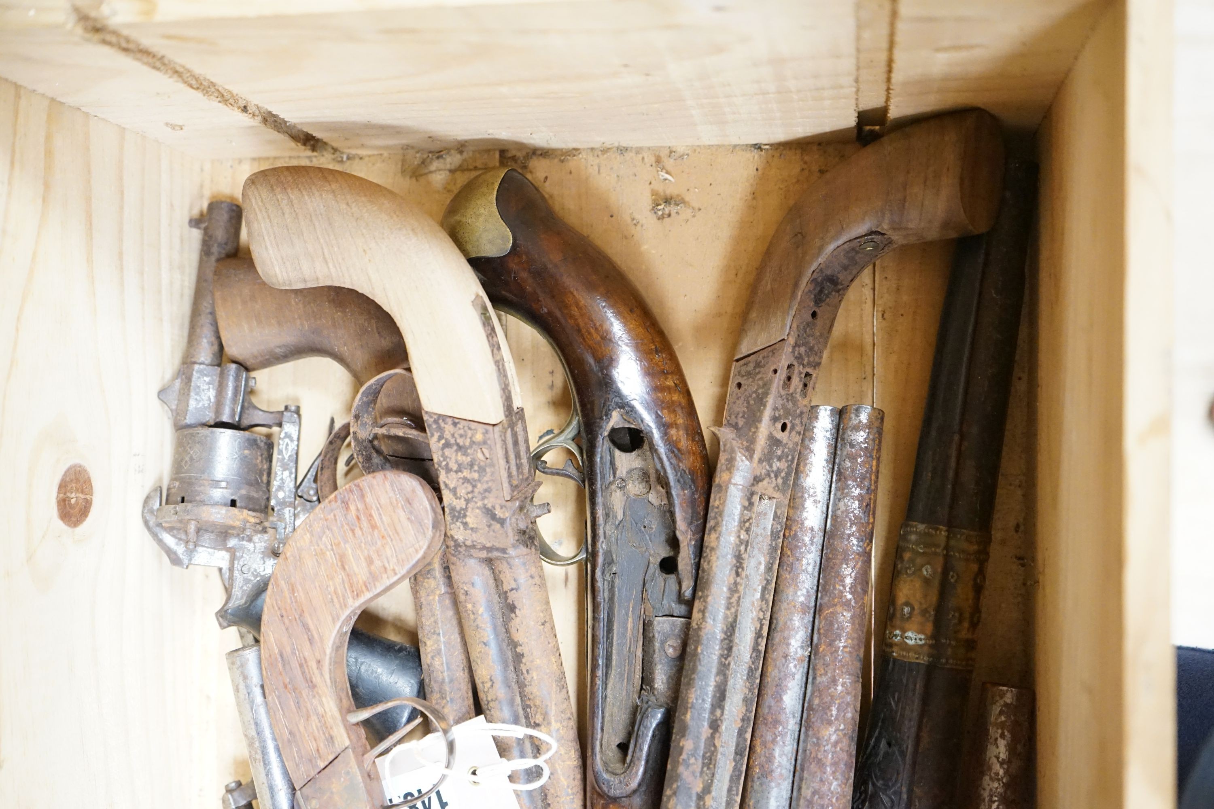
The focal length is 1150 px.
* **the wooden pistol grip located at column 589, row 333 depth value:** 483 millimeters
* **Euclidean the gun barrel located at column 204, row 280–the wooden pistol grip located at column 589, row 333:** 192 millimeters
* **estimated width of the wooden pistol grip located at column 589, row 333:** 42 millimeters
